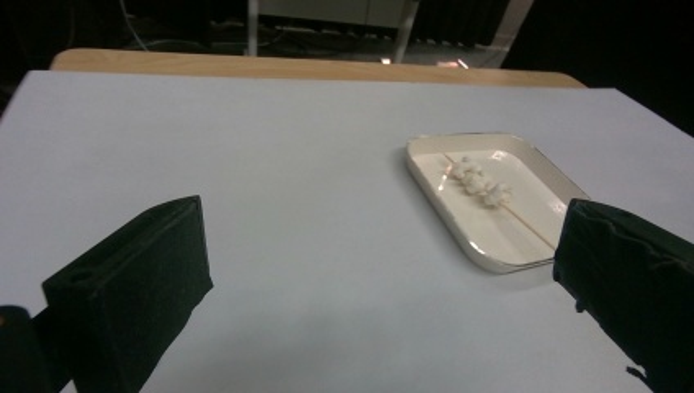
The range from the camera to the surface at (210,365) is 7 inches.
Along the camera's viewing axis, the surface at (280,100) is 15 inches out.
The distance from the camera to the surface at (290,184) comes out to 11 inches.
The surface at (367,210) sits 11 inches from the camera.
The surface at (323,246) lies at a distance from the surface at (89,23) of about 56 inches.
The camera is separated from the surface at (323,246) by 10 inches.
